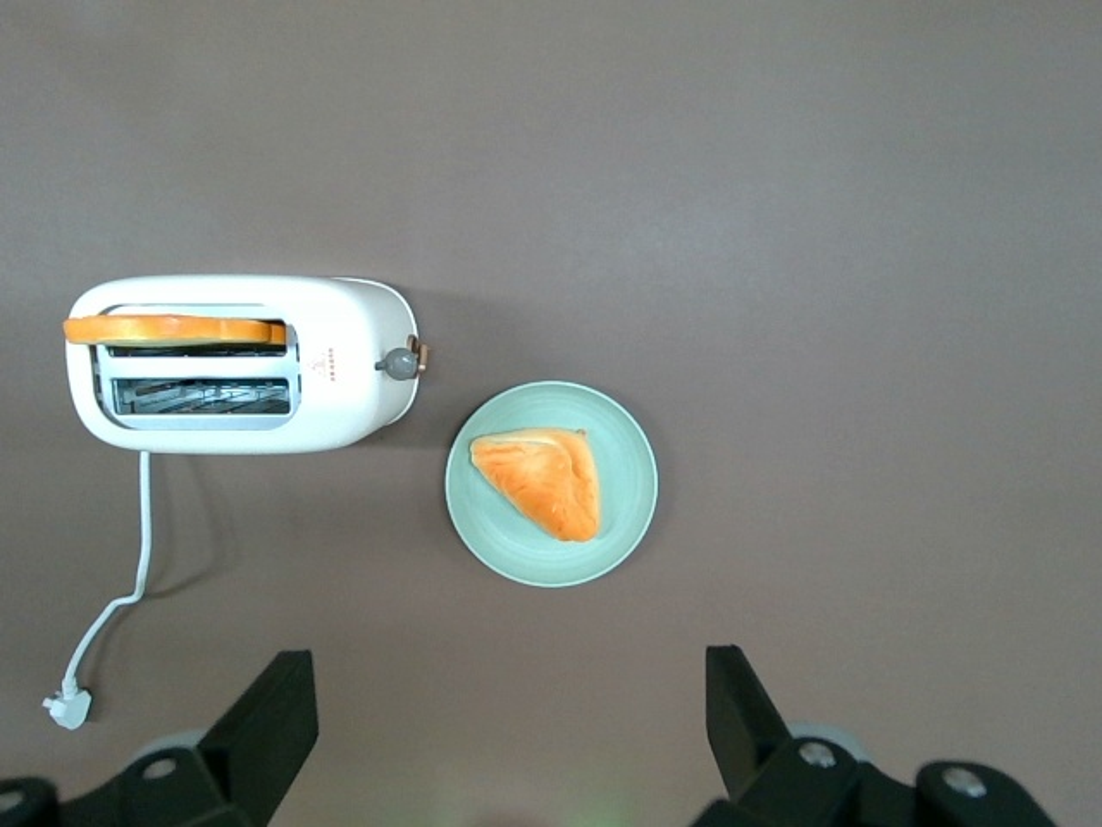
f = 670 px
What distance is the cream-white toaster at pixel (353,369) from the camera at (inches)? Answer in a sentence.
Measured from the camera, the cream-white toaster at pixel (353,369) is 18.6 in away.
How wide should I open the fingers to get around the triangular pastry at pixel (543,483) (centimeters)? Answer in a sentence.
The estimated width of the triangular pastry at pixel (543,483) is 10.1 cm.
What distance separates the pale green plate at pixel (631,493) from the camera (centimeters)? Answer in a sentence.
The z-distance from the camera to the pale green plate at pixel (631,493) is 64.1 cm.
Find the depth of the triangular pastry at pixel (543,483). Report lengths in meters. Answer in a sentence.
The camera sees the triangular pastry at pixel (543,483) at a depth of 0.600 m.
